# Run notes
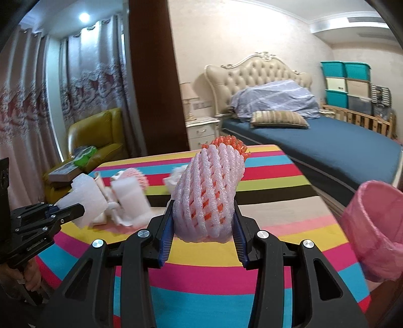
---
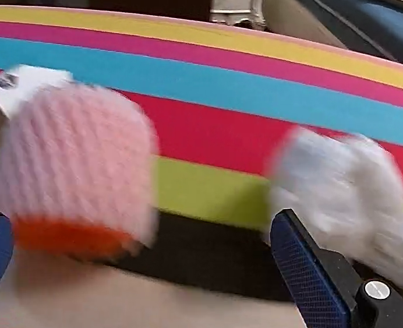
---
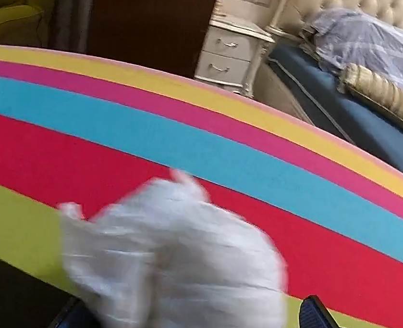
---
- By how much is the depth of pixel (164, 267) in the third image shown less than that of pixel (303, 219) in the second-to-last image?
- 68 mm
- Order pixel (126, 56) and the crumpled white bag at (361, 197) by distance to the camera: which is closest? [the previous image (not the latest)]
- The crumpled white bag at (361, 197)
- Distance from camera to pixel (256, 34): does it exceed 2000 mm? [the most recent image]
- No
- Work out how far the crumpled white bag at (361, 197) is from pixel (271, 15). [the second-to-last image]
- About 1758 mm
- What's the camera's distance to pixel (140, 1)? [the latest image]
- About 572 mm
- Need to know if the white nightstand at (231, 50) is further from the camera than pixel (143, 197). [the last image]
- Yes
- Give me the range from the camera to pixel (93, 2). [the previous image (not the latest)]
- About 676 mm
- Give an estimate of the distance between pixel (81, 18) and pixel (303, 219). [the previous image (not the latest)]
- About 366 mm
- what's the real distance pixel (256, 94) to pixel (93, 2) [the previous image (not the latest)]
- About 536 mm
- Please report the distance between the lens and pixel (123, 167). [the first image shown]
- About 575 mm
